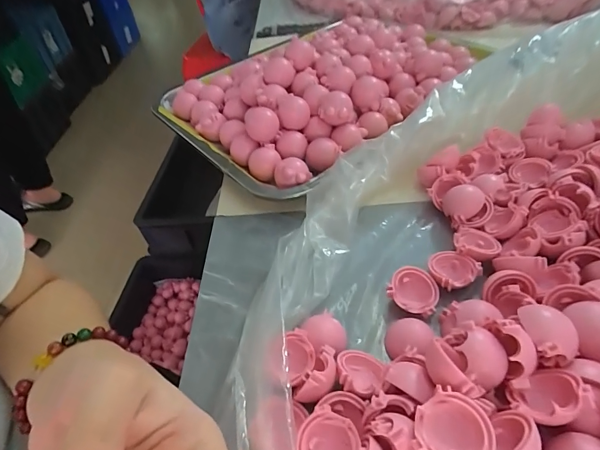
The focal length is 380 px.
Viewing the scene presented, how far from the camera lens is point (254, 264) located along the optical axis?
0.272 m

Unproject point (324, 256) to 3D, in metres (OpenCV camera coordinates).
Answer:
(0.017, 0.021, 0.256)

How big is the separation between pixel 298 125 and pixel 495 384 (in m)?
0.252

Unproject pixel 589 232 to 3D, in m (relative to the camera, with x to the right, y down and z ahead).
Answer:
(0.187, 0.005, 0.243)

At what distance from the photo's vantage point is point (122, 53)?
2.257m

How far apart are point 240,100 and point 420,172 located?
0.198 meters

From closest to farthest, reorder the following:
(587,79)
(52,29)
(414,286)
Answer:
1. (414,286)
2. (587,79)
3. (52,29)

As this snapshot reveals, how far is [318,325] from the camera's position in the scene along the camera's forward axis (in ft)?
0.733

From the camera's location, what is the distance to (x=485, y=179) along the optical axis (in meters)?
0.292

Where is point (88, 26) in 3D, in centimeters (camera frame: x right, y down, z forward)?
(-112.5, -105.5, 200.1)

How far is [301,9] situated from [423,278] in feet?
2.034

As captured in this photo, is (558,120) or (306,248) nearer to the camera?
(306,248)

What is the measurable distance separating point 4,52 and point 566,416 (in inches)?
81.07

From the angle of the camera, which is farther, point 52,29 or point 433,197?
point 52,29

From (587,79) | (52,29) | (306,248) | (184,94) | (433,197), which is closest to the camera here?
(306,248)

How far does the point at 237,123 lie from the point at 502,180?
237 mm

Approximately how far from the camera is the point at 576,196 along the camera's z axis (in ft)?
0.824

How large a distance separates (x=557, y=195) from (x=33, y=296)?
393 mm

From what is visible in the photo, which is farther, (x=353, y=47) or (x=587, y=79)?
(x=353, y=47)

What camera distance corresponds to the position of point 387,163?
0.295m

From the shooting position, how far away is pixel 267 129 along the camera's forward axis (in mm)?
329

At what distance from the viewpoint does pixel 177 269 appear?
3.262 ft

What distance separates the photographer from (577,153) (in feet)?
0.982
